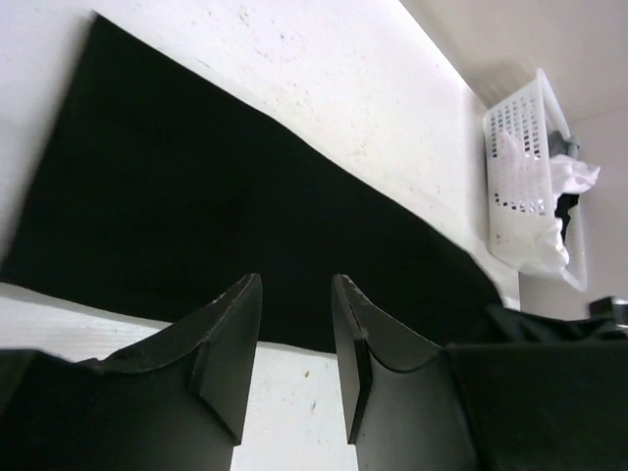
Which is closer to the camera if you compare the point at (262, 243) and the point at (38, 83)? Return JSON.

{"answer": "point at (38, 83)"}

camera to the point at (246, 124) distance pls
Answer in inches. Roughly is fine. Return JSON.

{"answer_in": 12}

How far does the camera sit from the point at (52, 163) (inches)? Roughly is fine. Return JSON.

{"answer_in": 8}

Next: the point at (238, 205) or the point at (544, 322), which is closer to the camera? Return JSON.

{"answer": "point at (238, 205)"}

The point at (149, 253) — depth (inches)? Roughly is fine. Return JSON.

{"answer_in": 9}

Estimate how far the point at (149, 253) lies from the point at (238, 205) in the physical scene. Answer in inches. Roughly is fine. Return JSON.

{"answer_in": 3}

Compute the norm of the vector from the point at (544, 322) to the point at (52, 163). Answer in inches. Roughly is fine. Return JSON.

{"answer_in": 17}

